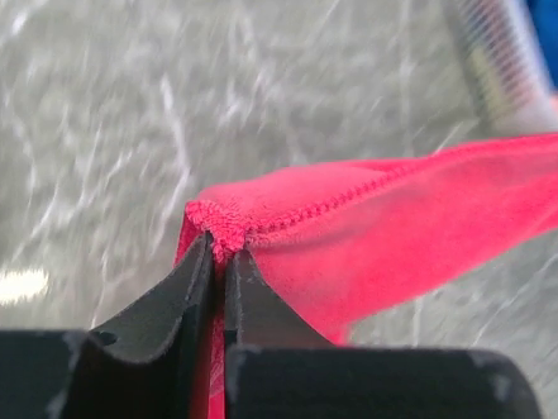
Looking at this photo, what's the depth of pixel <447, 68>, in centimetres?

Roughly 58 centimetres.

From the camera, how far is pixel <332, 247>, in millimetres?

Roughly 183 millimetres.

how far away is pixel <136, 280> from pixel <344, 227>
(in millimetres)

Roughly 255 millimetres.

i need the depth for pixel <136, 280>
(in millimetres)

Roughly 390 millimetres.

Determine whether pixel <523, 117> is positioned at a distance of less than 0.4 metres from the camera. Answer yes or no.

No.

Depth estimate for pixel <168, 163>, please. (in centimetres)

Roughly 42 centimetres.

